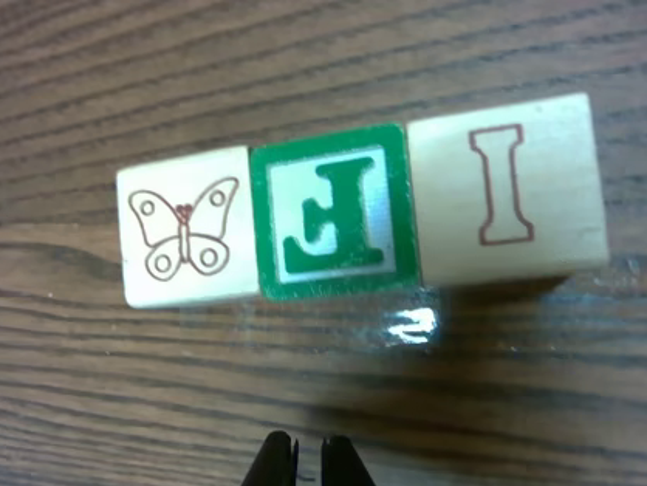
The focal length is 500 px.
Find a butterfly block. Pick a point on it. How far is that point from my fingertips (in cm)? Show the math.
Where the fingertips would meet: at (322, 461), depth ~ 9.5 cm
Butterfly block: at (184, 200), depth ~ 10.0 cm
Forward = object depth - fingertip depth = 10.0 - 9.5 = 0.5 cm
Right of the fingertips ~ -2.8 cm
Down from the fingertips ~ -5.0 cm
Total distance = sqrt(forward**2 + right**2 + down**2) = sqrt(0.5**2 + (-2.8)**2 + (-5.0)**2) = 5.8 cm
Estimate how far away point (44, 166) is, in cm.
14.7
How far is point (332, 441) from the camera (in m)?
0.087
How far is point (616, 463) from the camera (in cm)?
10.6
